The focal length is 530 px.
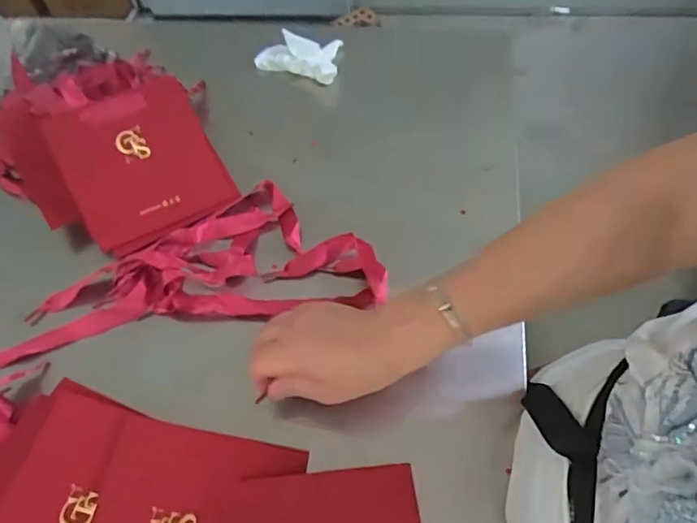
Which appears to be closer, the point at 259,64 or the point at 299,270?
the point at 299,270

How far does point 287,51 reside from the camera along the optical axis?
666mm

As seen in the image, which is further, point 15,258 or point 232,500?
point 15,258

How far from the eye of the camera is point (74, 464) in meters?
0.378

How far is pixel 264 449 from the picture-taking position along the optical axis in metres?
0.404

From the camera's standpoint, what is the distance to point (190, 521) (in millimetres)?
371

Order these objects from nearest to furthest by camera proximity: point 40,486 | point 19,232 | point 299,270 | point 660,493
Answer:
point 660,493 → point 40,486 → point 299,270 → point 19,232

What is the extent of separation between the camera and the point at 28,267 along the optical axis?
0.651m

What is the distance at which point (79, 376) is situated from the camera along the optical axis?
49.6cm

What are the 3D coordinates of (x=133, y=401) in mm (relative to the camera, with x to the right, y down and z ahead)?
(-212, 138, 520)

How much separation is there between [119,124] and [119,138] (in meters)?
0.014

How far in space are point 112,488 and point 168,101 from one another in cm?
37.2

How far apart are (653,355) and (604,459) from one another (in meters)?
0.068

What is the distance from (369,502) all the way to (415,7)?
7.041 ft

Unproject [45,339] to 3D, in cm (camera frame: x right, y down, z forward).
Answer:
(-28.0, 7.2, 48.7)

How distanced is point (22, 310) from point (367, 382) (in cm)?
50.8

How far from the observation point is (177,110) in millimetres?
551

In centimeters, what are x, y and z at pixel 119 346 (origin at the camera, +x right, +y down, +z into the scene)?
(-22.2, 8.2, 51.0)

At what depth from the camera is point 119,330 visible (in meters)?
0.507

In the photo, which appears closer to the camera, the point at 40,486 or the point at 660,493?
the point at 660,493

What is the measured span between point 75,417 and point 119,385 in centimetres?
12.6

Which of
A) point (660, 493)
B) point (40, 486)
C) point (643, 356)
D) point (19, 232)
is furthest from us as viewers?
point (19, 232)

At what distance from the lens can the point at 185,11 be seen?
2.163 metres
